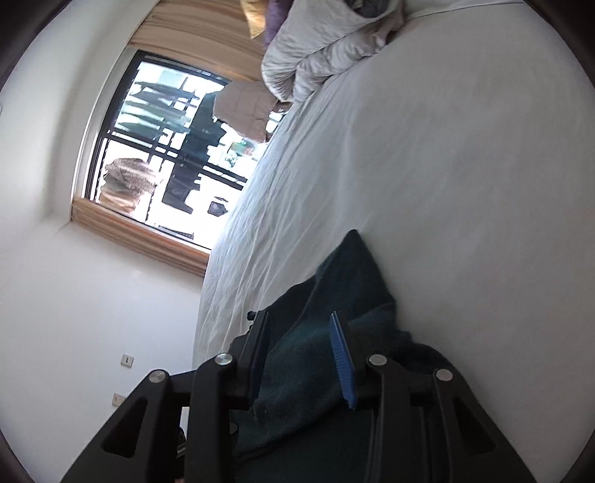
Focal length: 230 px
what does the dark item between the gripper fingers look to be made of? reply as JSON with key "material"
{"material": "fabric"}
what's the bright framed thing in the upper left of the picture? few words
a window with dark bars
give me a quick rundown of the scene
The view is tilted, looking across a bed with a pale sheet and a crumpled dark green garment near the black gripper. Bunched-up bedding is at the far end of the bed. To the left is a white wall and a barred window with clothes hanging by it.
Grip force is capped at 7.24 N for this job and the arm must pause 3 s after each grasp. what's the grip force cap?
The grip force is capped at 7.24 N.
Can you measure the spot seen at column 334, row 297 to the surface at column 119, row 294? Roughly is fine.
82 inches.
